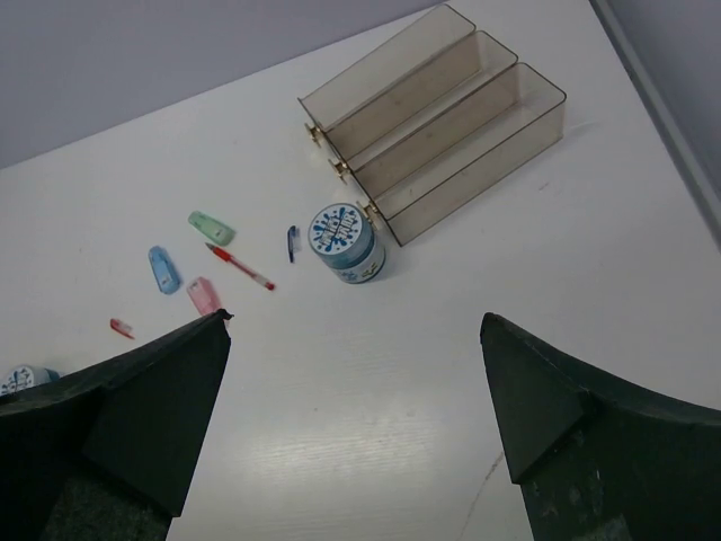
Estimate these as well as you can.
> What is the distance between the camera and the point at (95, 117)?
Approx. 78.8cm
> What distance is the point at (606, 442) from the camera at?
Approx. 7.0cm
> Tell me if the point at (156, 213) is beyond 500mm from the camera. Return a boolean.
True
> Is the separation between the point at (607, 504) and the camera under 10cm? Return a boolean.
True
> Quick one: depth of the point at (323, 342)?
Approx. 48.4cm
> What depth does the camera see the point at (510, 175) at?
Approx. 49.3cm
